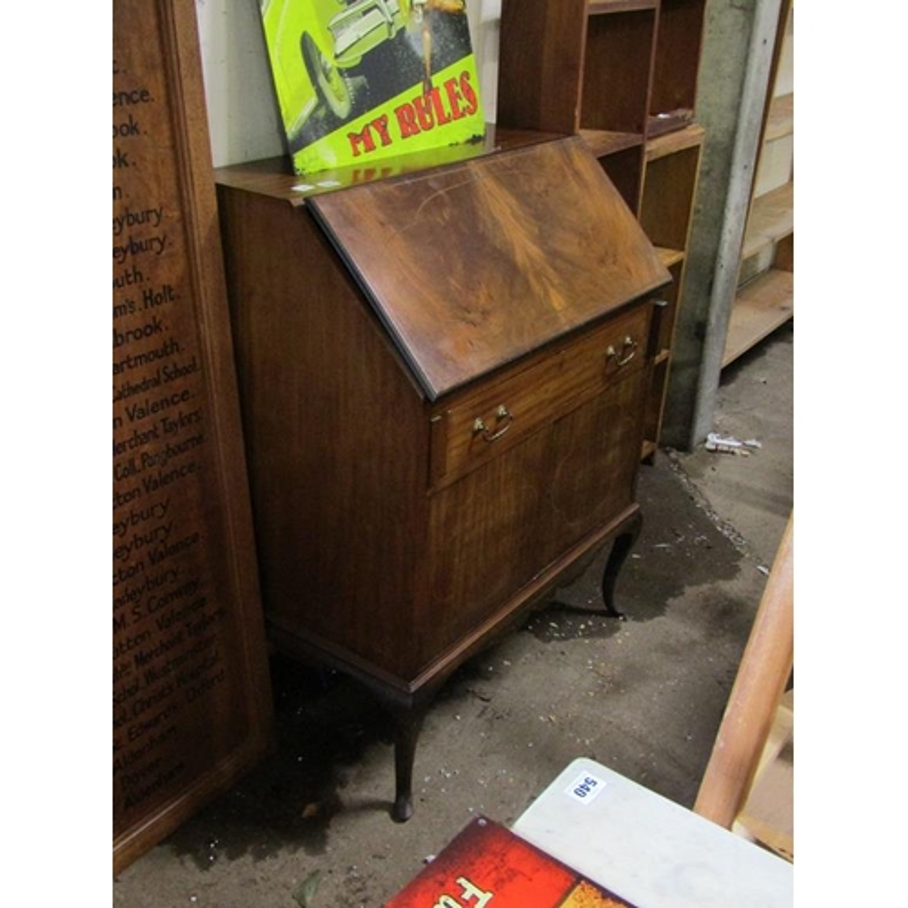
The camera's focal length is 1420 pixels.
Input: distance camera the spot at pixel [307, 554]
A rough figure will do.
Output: From the viewpoint of this photo, the spot at pixel [307, 554] is 225 cm away.
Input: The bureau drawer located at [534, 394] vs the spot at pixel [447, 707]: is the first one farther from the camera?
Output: No
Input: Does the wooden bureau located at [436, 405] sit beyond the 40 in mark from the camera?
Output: Yes
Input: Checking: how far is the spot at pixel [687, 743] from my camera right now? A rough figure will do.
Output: Along the camera's viewing axis, the spot at pixel [687, 743] is 251 cm out.
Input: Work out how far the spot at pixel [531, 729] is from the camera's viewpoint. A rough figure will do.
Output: Along the camera's viewing axis, the spot at pixel [531, 729] is 253 cm out.
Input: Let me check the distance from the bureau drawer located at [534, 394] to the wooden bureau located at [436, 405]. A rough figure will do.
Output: The distance from the bureau drawer located at [534, 394] to the wooden bureau located at [436, 405] is 26 cm.
